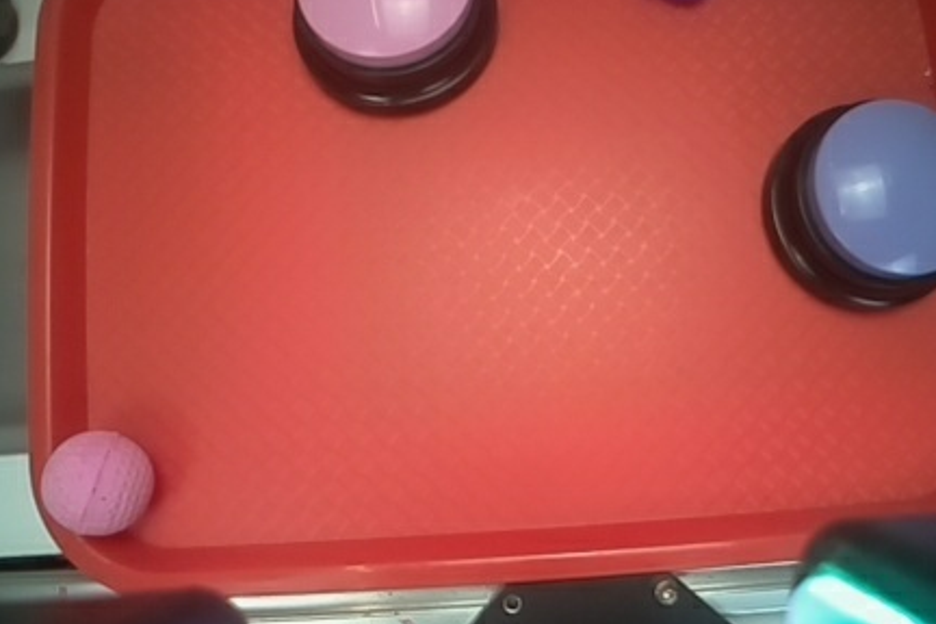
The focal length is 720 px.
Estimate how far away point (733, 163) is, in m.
0.32
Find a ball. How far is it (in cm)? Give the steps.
Pixel: (98, 482)
Opposite edges: (40, 483), (154, 483)
Size in pixels = 154 - 40 = 114 px
Real size ~ 4.5 cm
Distance = focal length * real size / size in pixels = 720 * 4.5 / 114 = 28.4 cm
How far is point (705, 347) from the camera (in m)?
0.31
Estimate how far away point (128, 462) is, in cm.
29.0
